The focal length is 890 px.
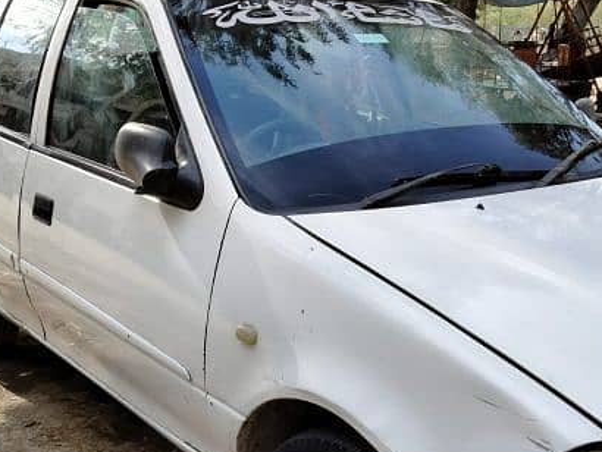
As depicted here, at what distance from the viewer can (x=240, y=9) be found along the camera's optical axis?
2935mm

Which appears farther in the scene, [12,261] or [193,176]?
[12,261]

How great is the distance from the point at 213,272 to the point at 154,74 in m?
0.76

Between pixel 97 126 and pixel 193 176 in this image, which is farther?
pixel 97 126

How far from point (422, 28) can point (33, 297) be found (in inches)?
67.6

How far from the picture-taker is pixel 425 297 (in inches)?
73.5

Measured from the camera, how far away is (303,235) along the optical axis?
7.05 ft

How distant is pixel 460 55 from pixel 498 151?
0.62 m

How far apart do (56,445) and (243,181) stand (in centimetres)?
172

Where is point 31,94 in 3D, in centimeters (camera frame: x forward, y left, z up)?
(344, 97, 47)

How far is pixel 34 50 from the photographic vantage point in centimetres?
354

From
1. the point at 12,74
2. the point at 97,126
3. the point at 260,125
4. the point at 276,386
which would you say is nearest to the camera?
the point at 276,386

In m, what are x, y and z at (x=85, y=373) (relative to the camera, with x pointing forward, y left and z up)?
(3.20, 0.75, -0.52)

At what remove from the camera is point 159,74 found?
276 centimetres

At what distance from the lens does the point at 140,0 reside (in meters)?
2.95

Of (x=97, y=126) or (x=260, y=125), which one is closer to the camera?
(x=260, y=125)

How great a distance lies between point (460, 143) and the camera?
266cm

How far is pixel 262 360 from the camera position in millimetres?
2157

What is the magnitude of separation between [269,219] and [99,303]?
87 centimetres

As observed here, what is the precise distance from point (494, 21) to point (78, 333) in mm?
29847

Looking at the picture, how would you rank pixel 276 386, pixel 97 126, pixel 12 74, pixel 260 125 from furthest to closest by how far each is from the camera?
pixel 12 74, pixel 97 126, pixel 260 125, pixel 276 386

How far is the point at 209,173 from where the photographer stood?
7.95 ft

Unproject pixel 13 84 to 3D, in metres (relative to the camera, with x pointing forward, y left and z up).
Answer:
(3.64, 1.09, 0.54)
